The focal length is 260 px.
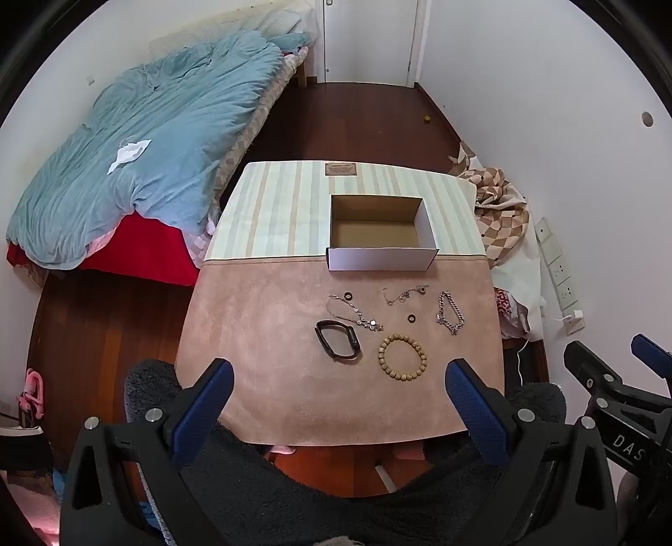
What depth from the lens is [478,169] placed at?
0.853 m

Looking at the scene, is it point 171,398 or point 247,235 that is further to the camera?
point 247,235

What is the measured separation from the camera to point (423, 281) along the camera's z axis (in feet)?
1.461

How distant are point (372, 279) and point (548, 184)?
2.772 ft

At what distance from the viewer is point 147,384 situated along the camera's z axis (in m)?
0.304

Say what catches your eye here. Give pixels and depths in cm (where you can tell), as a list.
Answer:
- worktop [261,335]: 39.9 cm
- bead bracelet [402,356]

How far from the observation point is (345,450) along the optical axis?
67.3 centimetres

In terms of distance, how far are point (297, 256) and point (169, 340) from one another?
72.6 cm

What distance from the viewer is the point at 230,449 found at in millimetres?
288

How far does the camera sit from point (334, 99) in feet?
5.576

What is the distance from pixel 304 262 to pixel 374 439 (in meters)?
0.321

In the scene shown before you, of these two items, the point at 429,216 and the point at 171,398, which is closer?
the point at 171,398

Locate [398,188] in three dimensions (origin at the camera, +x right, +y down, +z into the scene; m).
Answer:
(0.141, -0.221, 0.554)

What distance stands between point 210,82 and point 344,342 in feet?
3.387

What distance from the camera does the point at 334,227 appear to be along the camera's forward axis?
1.622 feet

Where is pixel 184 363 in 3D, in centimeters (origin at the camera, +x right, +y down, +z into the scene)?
(-26.1, 13.5, 36.9)

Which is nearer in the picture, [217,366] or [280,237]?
[217,366]

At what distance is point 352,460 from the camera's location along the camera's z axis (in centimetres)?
65.6
